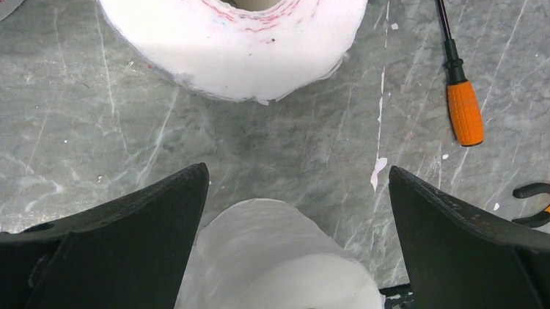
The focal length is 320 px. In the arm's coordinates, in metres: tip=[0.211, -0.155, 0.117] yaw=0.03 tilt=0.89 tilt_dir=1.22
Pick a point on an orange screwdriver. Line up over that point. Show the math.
Orange screwdriver: pixel (465, 114)
Going straight down, the gripper lands at: (244, 146)
Offset right in the image ≈ 0.208 m
Offset up in the image ≈ 0.027 m
Image right, in the arm's axes = (cos(yaw), sin(yaw)) = (cos(0.03), sin(0.03)) = (1.000, 0.030)
Image up, in the arm's axes = (-sin(yaw), cos(yaw)) = (-0.030, 1.000)
Move = offset right * image right + offset up * image up = 0.208 * (1.000, 0.030) + 0.027 * (-0.030, 1.000) = (0.207, 0.033) m
New position = tip + move = (0.211, -0.155) + (0.207, 0.033) = (0.418, -0.122) m
Length of the move = sqrt(0.207^2 + 0.033^2) = 0.210 m
Lined up before the move (within 0.02 m)? 0.210 >= 0.02, so no
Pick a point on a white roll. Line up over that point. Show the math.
White roll: pixel (266, 263)
Going straight down, the gripper lands at: (244, 146)
Offset right in the image ≈ -0.010 m, ignoring height (the point only appears right of the landing spot because of the viewpoint)
Offset up in the image ≈ -0.049 m
Image right, in the arm's axes = (cos(yaw), sin(yaw)) = (cos(0.03), sin(0.03)) = (1.000, 0.030)
Image up, in the arm's axes = (-sin(yaw), cos(yaw)) = (-0.030, 1.000)
Move = offset right * image right + offset up * image up = -0.010 * (1.000, 0.030) + (-0.049) * (-0.030, 1.000) = (-0.009, -0.049) m
New position = tip + move = (0.211, -0.155) + (-0.009, -0.049) = (0.202, -0.204) m
Length of the move = sqrt((-0.009)^2 + (-0.049)^2) = 0.050 m
Lined up before the move (within 0.02 m)? 0.050 >= 0.02, so no
